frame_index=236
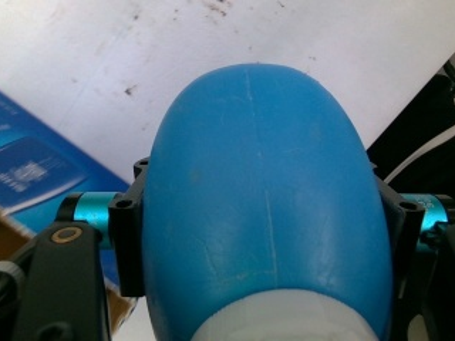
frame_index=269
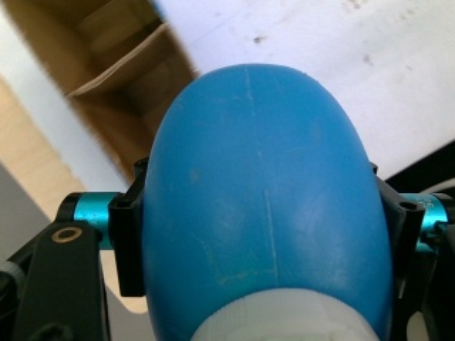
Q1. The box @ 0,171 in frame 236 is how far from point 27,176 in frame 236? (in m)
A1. 0.020 metres

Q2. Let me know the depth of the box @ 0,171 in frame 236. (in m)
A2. 0.224 metres

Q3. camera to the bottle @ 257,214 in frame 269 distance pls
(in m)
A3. 0.068 metres

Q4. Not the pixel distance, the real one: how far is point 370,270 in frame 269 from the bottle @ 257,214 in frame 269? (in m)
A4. 0.029 metres

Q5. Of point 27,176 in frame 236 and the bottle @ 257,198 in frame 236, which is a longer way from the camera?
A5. point 27,176 in frame 236

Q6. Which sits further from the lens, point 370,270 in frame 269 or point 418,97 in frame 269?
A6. point 418,97 in frame 269

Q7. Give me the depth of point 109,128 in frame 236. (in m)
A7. 0.341 metres

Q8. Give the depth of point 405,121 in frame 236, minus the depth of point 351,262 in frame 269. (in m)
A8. 0.419 metres

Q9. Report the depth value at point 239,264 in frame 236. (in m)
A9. 0.064 metres

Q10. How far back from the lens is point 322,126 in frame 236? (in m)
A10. 0.083 metres

